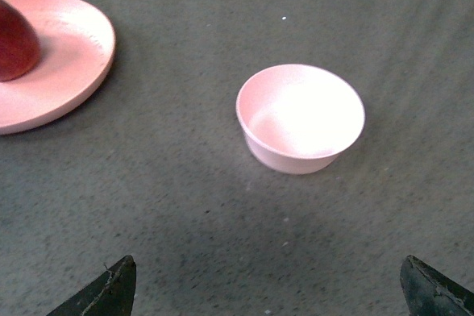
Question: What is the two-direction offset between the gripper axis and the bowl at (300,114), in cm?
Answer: You'd move 5.5 cm to the right and 3.3 cm down.

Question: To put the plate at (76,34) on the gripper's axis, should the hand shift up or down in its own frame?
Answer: It's up in the gripper's frame.

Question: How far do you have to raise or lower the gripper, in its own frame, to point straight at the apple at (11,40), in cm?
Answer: Move 4.1 cm up.

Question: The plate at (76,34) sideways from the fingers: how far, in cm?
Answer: Around 22.3 cm to the left.

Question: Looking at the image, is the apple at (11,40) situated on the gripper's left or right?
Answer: I'm going with left.

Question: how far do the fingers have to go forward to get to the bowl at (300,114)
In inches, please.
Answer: 10.8 in ahead.

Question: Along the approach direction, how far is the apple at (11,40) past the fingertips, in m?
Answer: About 0.295 m along the axis.

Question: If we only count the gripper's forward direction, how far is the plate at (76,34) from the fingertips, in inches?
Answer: Something like 15.0 in.

